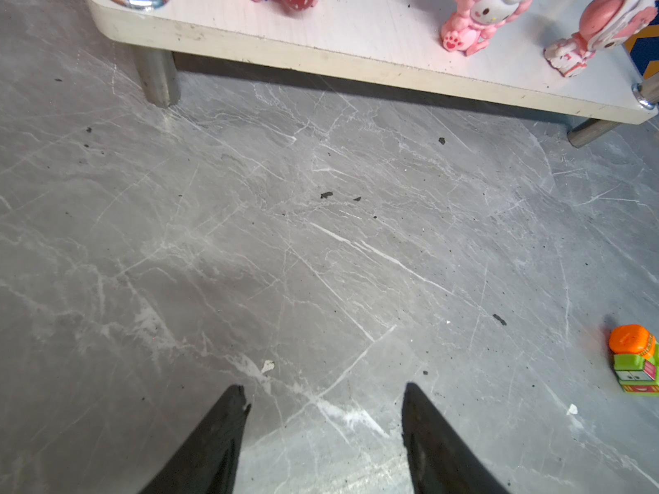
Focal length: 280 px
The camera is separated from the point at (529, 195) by 29.3 centimeters.
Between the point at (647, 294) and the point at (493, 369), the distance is 24.5 centimeters.
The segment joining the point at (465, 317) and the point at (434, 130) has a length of 16.7 centimeters.
